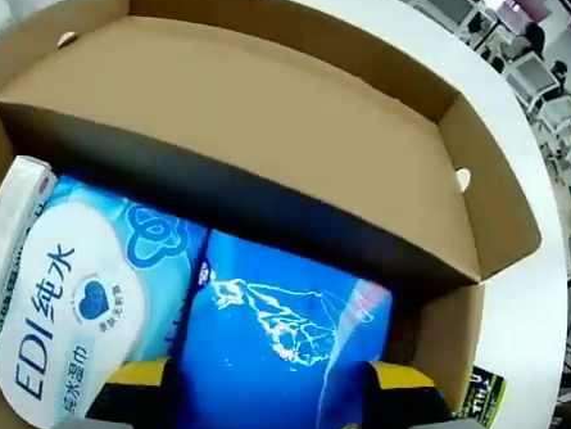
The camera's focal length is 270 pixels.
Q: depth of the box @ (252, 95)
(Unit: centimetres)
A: 12.7cm.
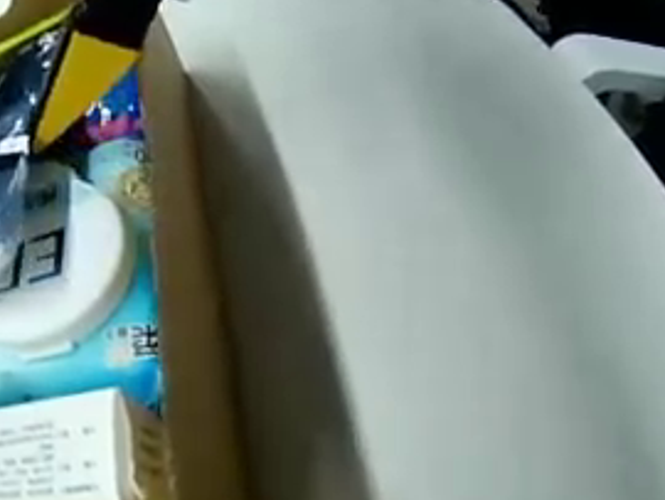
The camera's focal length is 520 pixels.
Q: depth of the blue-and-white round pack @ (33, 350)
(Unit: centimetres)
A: 12.3cm.
